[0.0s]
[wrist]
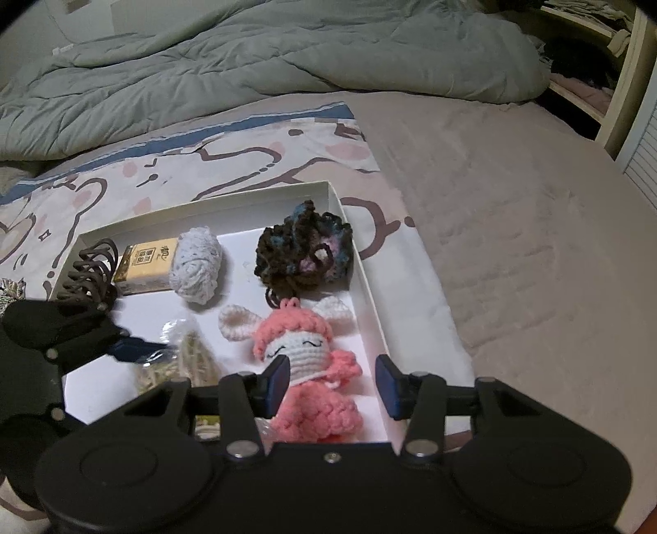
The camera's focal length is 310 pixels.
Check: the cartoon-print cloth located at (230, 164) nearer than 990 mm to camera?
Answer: Yes.
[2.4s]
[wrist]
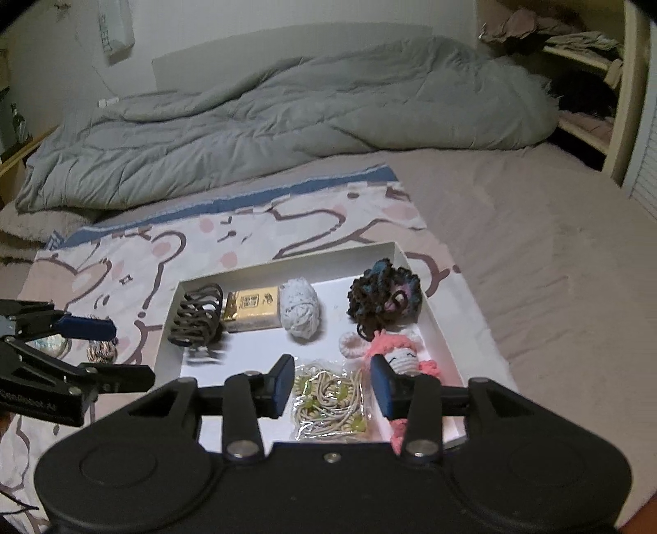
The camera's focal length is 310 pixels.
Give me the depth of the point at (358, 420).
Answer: 267 mm.
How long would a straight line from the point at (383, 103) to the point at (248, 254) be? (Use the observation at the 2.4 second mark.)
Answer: 605 mm.
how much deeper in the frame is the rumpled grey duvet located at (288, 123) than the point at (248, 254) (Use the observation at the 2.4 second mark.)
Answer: 224 mm.
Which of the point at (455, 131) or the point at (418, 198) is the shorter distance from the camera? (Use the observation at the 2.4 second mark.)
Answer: The point at (418, 198).
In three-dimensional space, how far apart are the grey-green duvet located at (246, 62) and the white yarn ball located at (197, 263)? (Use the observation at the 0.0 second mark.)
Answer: 580 mm.
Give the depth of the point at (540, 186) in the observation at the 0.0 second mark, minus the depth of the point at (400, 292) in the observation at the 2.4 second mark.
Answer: 75 mm.
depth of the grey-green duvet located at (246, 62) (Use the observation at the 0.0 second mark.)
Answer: 545 mm.
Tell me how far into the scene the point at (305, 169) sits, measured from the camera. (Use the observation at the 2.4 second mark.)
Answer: 728 mm.
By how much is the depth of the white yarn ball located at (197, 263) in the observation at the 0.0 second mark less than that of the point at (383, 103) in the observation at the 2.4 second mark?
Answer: 506 mm.
